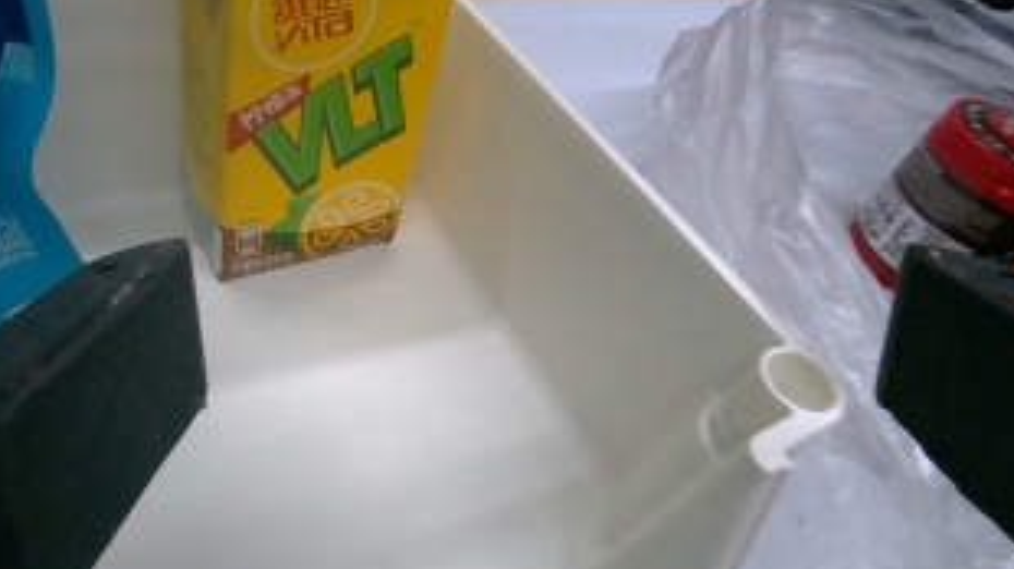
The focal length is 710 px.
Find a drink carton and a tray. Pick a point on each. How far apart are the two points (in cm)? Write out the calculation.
Drink carton: at (315, 80), depth ≈ 19.3 cm
Tray: at (564, 240), depth ≈ 21.1 cm
Gap in the image plane ≈ 8.2 cm
Depth gap = 21.1 - 19.3 = 1.8 cm
Straight-line distance = √(gap in the image plane² + depth gap²) = √(8.2² + 1.8²) = 8.4 cm
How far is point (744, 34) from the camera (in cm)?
25.3
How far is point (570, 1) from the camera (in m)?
0.462
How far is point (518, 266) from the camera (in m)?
0.231
